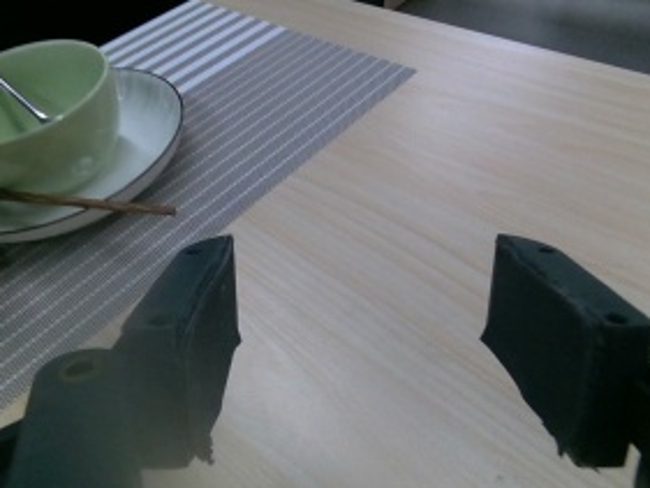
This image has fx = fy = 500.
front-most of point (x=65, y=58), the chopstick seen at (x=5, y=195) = chopstick seen at (x=5, y=195)
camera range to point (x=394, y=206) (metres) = 0.311
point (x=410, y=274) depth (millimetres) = 275
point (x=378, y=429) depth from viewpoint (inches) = 8.7
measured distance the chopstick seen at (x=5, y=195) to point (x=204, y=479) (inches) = 8.2
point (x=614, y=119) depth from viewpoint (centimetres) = 34.2
